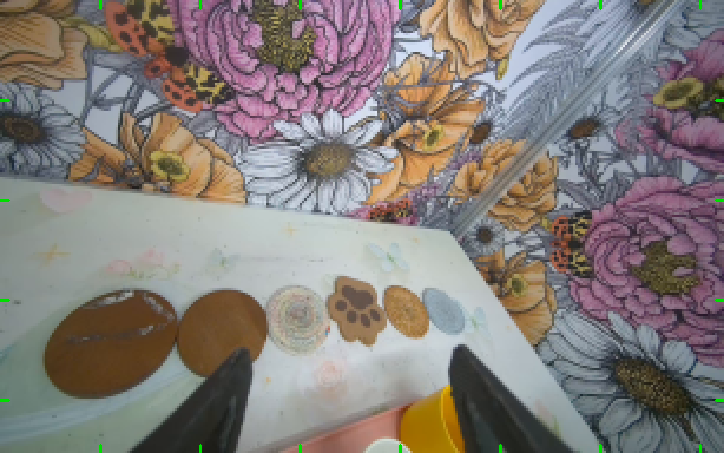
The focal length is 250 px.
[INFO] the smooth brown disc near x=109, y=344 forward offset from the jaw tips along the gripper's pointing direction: 13.0 cm
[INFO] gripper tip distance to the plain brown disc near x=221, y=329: 31.0 cm
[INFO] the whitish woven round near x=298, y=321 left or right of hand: Left
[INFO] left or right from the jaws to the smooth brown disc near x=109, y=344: Left
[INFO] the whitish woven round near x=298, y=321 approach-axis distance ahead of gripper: 22.8 cm
